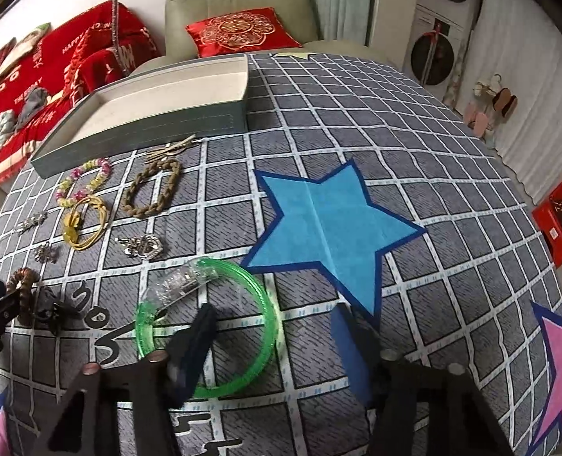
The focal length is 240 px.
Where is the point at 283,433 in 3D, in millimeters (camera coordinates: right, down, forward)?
(2, 98, 84)

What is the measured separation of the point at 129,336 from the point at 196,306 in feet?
0.154

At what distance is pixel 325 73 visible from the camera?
34.3 centimetres

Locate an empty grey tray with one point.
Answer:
(142, 125)

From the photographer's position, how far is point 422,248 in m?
0.148

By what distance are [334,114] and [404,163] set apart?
97 mm

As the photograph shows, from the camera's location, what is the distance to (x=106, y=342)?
0.104m

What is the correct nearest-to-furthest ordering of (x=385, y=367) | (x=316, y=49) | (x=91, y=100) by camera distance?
(x=385, y=367)
(x=91, y=100)
(x=316, y=49)

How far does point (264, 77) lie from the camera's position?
316 millimetres

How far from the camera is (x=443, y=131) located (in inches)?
10.06

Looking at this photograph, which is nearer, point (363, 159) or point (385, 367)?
point (385, 367)

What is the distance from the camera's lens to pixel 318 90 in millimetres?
289

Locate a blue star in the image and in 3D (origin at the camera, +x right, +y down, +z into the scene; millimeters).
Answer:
(329, 232), at (31, 3, 153)

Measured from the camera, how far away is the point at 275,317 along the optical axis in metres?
0.113

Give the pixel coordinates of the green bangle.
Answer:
(268, 320)

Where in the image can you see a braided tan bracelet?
(154, 192)

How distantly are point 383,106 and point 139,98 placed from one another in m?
0.360

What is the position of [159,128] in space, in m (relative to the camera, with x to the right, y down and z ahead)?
(-0.113, -0.097, 0.194)

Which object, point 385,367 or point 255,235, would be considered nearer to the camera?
point 385,367

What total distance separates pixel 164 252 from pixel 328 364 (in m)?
0.119

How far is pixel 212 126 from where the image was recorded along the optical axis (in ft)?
0.673
